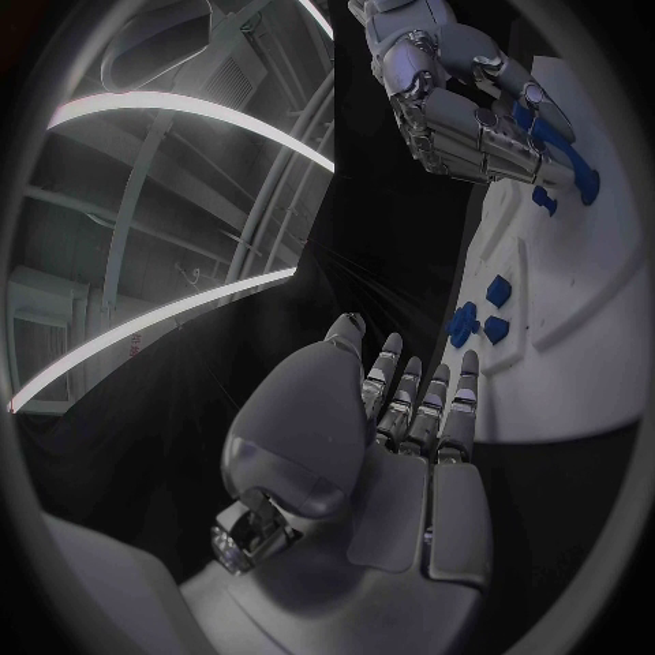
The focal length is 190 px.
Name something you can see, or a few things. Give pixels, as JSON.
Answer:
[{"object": "white plate", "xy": [572, 355]}]

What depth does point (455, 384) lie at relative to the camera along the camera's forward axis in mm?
174
